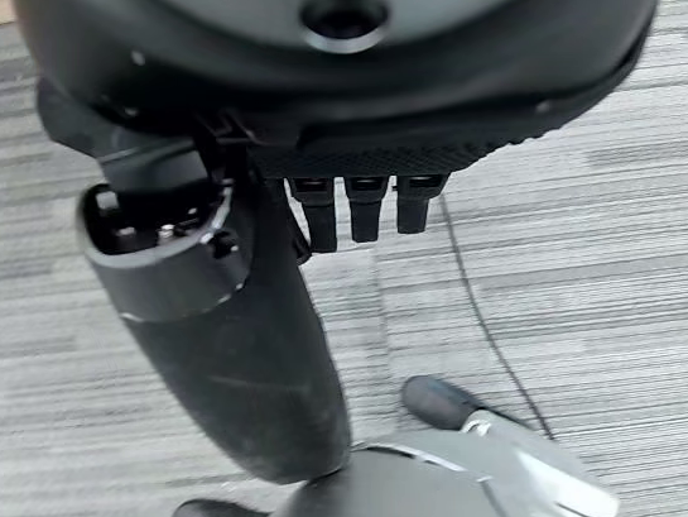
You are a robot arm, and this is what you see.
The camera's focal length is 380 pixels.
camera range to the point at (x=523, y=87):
0.056 meters
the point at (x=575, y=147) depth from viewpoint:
0.638 meters
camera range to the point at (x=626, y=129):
0.644 meters
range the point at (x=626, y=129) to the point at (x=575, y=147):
0.088 meters
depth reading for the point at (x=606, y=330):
0.576 meters
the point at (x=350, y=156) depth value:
0.074 meters
